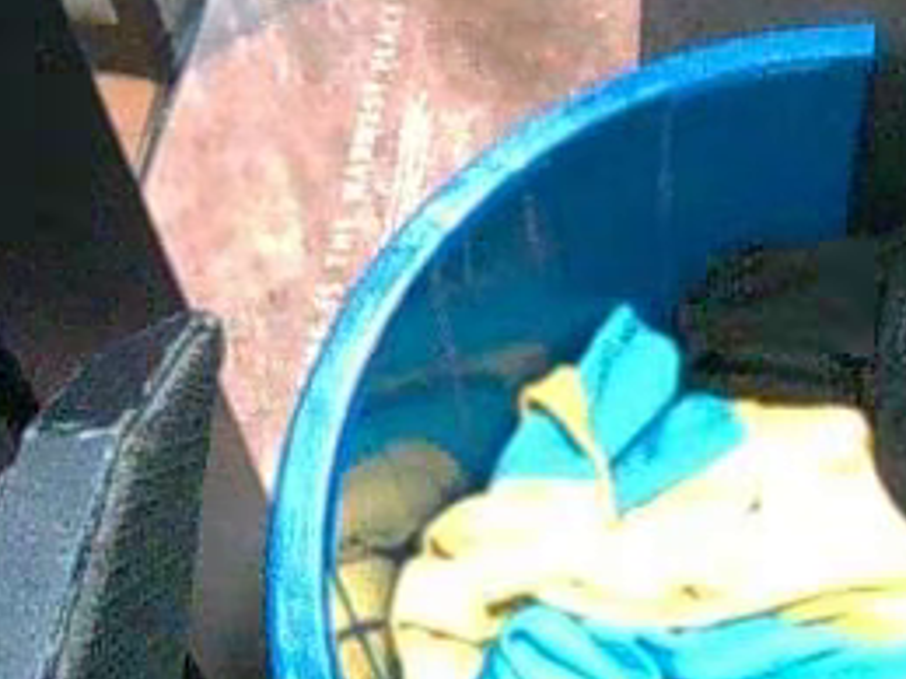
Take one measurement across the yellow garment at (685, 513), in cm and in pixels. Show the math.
True size ≈ 13.5 cm
Endpoints: (409, 563), (877, 479)
Size in the image = √((877 - 409)² + (563 - 479)²) = 475 px
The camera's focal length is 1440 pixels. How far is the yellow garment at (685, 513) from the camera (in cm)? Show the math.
Depth = focal length × true size / size in the image = 1440 × 13.5 / 475 = 40.9 cm
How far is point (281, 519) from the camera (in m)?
0.324
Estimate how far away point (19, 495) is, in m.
0.085
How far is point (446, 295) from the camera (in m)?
0.389
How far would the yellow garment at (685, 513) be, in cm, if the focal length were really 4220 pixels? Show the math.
Depth = focal length × true size / size in the image = 4220 × 13.5 / 475 = 119.9 cm
